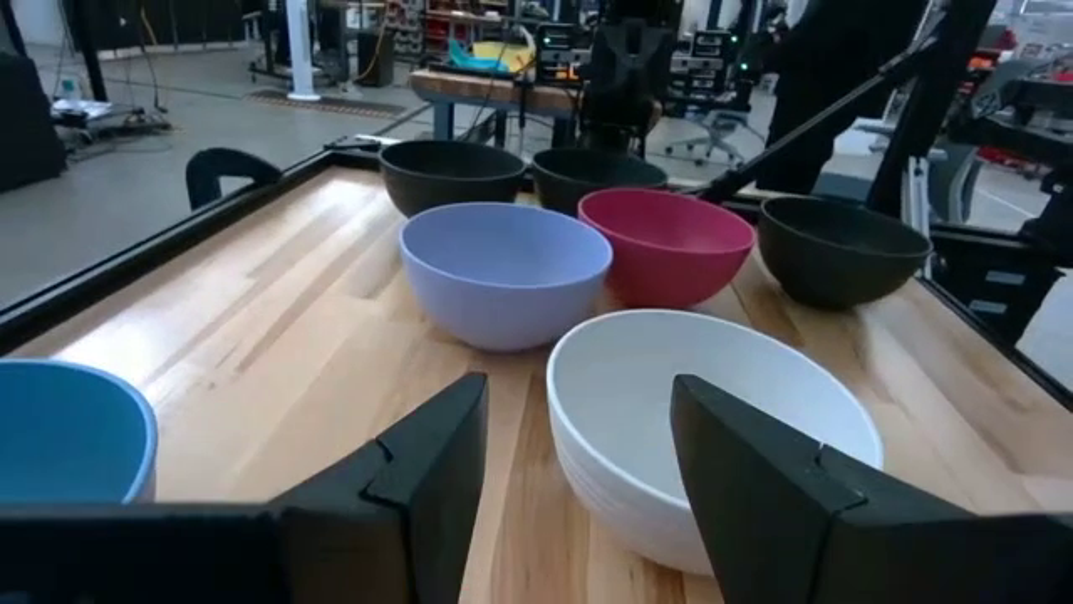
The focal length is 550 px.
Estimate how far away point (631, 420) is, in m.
0.313
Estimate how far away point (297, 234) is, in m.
0.534
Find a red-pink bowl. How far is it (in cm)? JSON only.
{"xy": [679, 235], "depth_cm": 53.0}
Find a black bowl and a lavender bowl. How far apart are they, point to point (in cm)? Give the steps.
Black bowl: pixel (463, 161), depth ≈ 63.5 cm
Lavender bowl: pixel (505, 260), depth ≈ 45.5 cm
Gap across the image ≈ 14.4 cm
Depth gap = 63.5 − 45.5 = 18.0 cm
Straight-line distance = √(gap across the image² + depth gap²) = √(14.4² + 18.0²) = 23.1 cm
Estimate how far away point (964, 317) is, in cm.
53.3
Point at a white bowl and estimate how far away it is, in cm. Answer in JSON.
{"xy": [621, 358], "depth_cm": 31.6}
